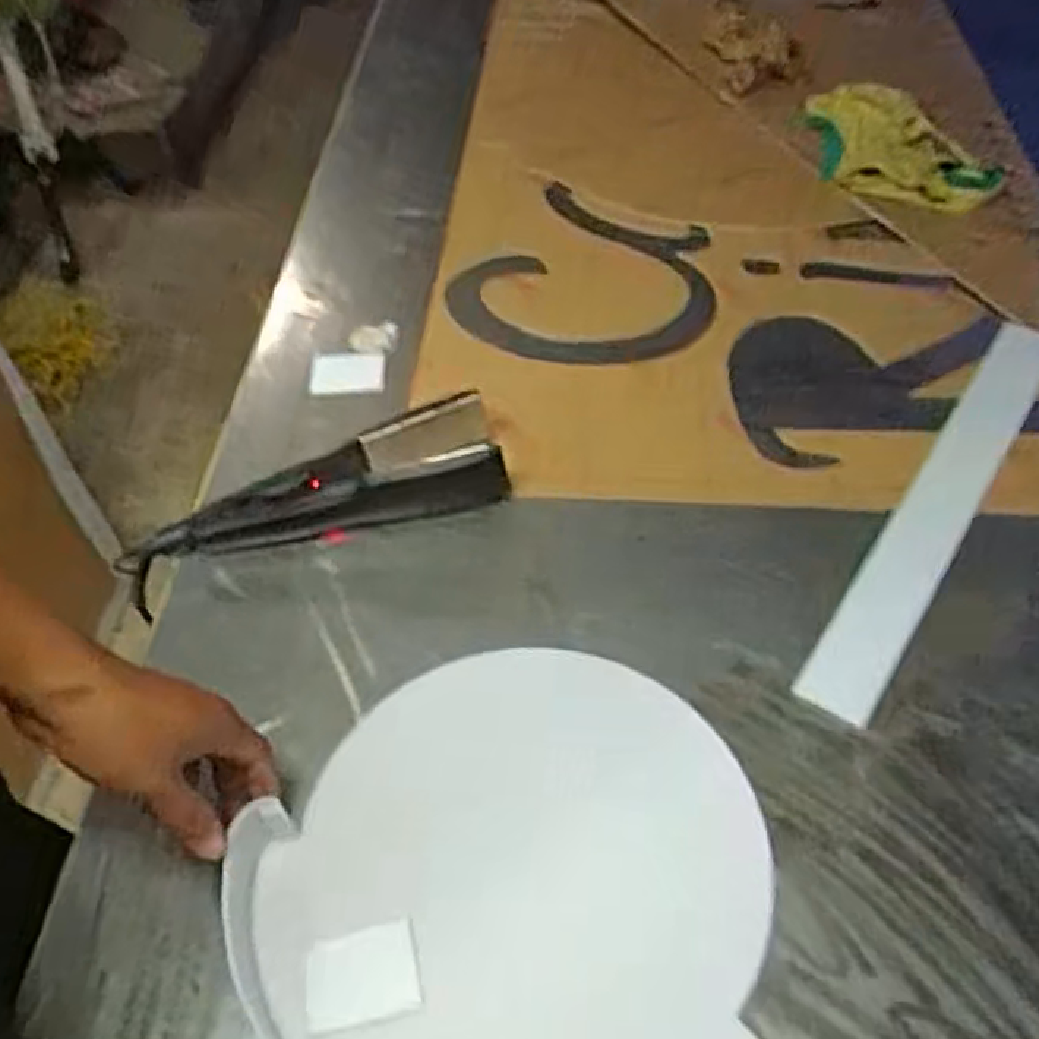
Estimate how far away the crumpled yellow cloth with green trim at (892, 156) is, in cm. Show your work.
Endpoints: (814, 129), (1003, 168)
True size ≈ 21.8 cm
Size in pixels = sqrt((1003 - 814)^2 + (168 - 129)^2) = 193 px
Focal length ≈ 940 px
Distance = focal length * true size / size in pixels = 940 * 21.8 / 193 = 106.2 cm
